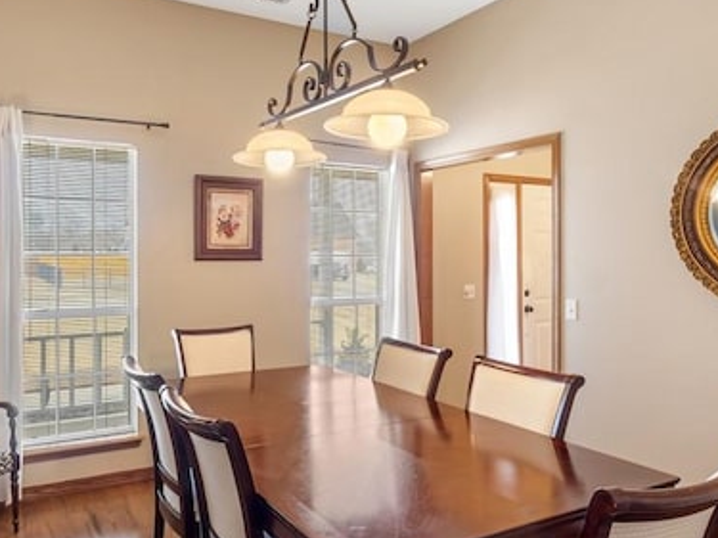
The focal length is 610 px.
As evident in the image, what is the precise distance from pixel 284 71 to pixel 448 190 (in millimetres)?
1670

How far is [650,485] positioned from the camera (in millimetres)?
1795

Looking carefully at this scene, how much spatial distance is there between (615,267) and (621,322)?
29 cm

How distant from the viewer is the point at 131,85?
12.1 ft

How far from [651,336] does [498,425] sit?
1.30 meters

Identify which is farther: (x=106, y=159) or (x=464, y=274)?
(x=464, y=274)

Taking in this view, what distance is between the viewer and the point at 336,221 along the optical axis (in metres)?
4.59

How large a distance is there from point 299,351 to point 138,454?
1.25 metres

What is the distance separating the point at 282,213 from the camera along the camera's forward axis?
14.1 feet

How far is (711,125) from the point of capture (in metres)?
2.93

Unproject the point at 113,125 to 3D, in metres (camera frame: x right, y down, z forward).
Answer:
(-1.51, -0.88, 3.62)

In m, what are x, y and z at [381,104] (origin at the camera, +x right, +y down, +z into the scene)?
(0.07, -0.54, 1.99)

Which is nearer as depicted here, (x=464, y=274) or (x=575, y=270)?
(x=575, y=270)

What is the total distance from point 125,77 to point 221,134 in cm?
70

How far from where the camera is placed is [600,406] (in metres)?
3.44

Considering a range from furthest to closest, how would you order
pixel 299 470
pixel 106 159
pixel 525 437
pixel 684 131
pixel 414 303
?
pixel 414 303 → pixel 106 159 → pixel 684 131 → pixel 525 437 → pixel 299 470

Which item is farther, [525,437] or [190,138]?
[190,138]

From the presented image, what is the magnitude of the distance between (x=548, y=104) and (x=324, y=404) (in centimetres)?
228

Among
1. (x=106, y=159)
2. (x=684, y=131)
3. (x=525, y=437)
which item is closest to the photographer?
(x=525, y=437)

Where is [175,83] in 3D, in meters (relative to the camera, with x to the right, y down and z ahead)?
(-1.20, -1.21, 3.85)

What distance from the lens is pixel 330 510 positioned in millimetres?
1561

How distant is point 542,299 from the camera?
5.63 m

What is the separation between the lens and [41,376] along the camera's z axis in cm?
354
